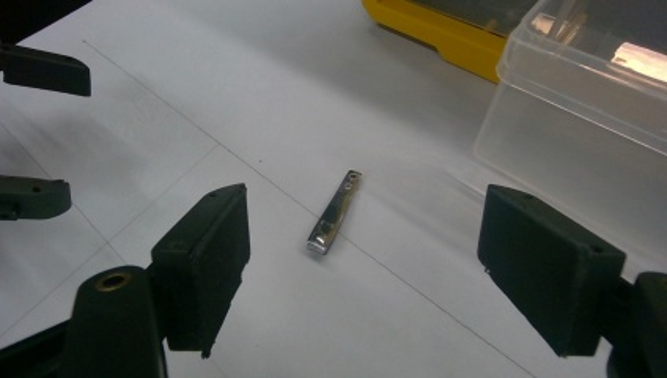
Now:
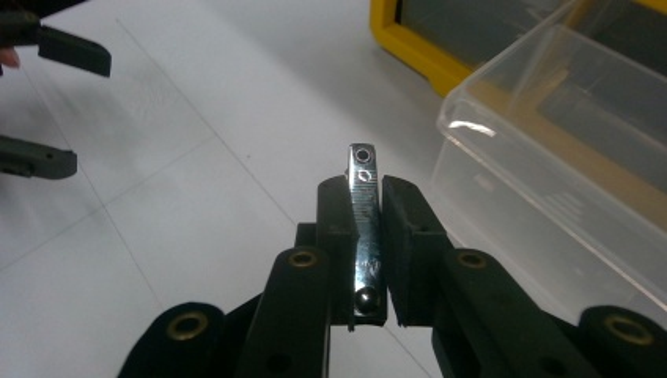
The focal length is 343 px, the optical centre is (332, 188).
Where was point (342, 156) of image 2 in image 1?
[361, 146]
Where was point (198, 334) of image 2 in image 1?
on the gripper
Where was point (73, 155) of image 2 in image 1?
[64, 184]
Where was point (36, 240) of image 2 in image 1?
[38, 293]
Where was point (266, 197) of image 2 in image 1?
[290, 200]
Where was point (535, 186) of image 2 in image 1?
[638, 119]
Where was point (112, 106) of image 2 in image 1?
[97, 132]
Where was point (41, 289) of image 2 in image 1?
hidden
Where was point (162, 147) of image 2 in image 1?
[163, 166]
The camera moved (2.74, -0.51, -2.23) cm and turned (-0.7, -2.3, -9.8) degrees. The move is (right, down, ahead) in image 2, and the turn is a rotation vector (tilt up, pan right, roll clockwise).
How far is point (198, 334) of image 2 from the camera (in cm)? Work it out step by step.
Match in image 1: it moves with the camera, so can't triangulate
Depth ~ 5.5 cm
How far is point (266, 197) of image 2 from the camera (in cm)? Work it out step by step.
Match in image 1: (290, 200)
Lens distortion: small
With the camera's turn undone = (290, 200) rotated by (0.7, 2.3, 9.8) degrees = (303, 190)
Disparity in x = 303 - 266 = 37 px
Pixels from centre = 303 - 332 = -29 px
Depth = (focal length * move right - pixels from centre * move ahead) / disparity = (343 * 2.74 - (-29) * (-2.23)) / 37 = (939.82 - 64.67) / 37 = 875.15 / 37 = 23.7 cm
